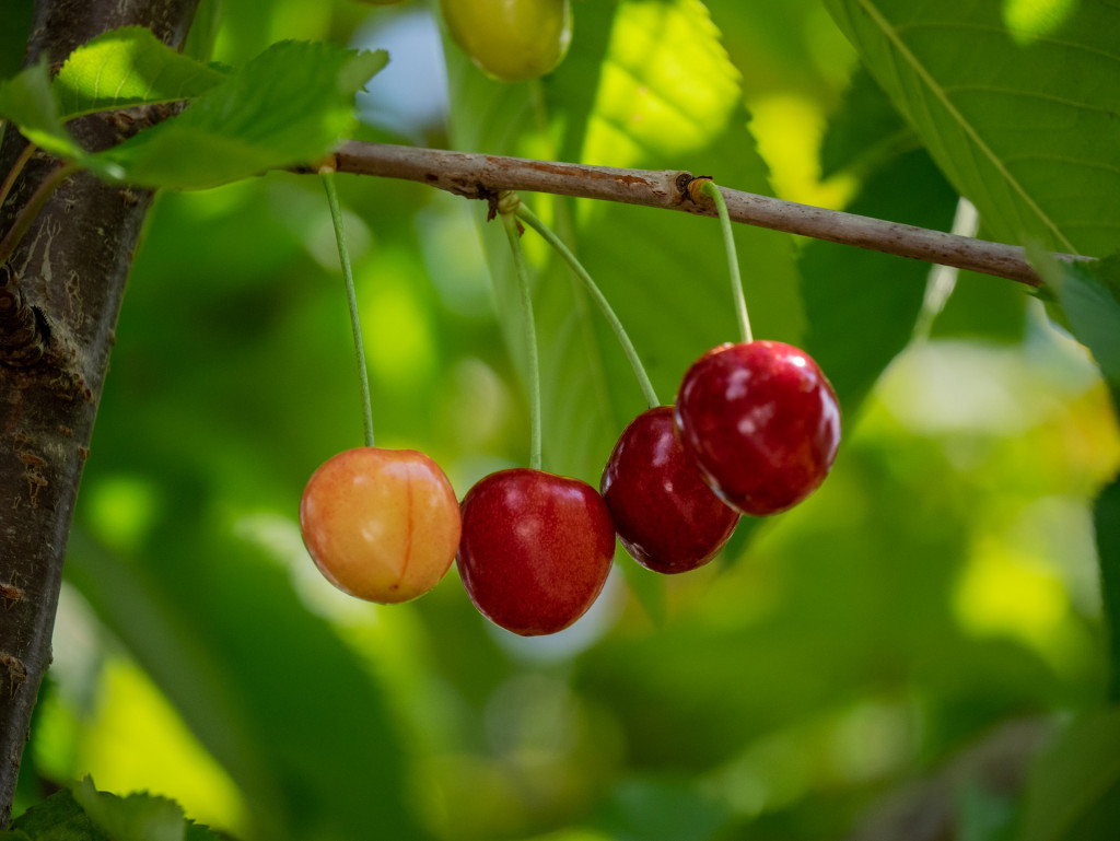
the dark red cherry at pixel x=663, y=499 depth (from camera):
266mm
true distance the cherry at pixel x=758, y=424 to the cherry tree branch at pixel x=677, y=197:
37mm
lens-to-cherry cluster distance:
264mm
